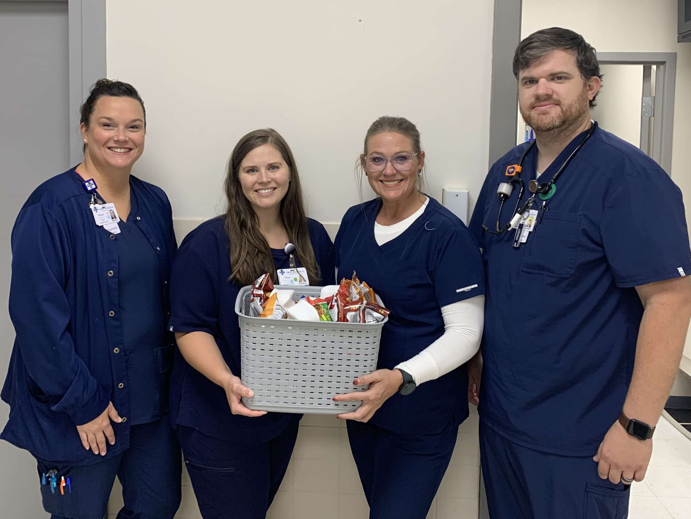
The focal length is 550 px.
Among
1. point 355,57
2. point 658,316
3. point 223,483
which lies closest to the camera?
point 658,316

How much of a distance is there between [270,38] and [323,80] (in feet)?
0.77

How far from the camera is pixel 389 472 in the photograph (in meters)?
1.62

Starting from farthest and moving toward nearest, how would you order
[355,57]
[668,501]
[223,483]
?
[668,501]
[355,57]
[223,483]

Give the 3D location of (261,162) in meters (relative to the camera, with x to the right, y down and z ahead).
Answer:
(-0.25, -0.28, 1.61)

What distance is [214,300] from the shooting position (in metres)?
1.58

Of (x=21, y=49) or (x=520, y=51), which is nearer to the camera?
(x=520, y=51)

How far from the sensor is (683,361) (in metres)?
3.95

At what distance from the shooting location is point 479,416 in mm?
1658

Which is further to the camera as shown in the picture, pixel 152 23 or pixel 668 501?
pixel 668 501

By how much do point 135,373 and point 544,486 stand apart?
1204 millimetres

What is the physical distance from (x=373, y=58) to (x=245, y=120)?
1.63ft

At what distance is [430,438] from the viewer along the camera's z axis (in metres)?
1.61

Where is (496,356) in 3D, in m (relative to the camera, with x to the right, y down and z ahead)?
(0.42, 0.27, 1.51)

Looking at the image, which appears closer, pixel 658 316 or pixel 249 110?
pixel 658 316

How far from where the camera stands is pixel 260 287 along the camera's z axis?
146 cm

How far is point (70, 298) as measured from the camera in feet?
5.08

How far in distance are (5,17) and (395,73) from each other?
149cm

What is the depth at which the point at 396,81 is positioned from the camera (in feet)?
6.22

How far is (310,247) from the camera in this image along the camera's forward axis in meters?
1.73

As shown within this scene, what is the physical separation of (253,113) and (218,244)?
0.58 meters

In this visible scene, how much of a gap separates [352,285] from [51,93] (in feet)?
4.92

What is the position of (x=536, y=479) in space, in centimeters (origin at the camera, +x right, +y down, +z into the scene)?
(50, 58, 144)
